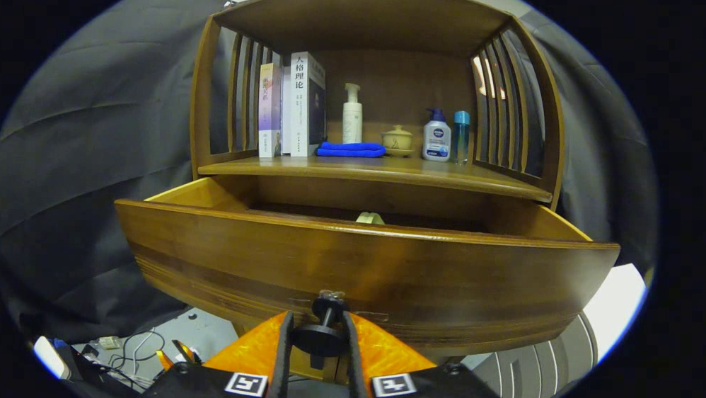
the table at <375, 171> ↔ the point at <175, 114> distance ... 910 mm.
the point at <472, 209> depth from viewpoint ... 435 mm.
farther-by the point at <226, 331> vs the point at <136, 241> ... 524 mm.
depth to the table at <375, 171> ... 272 mm.
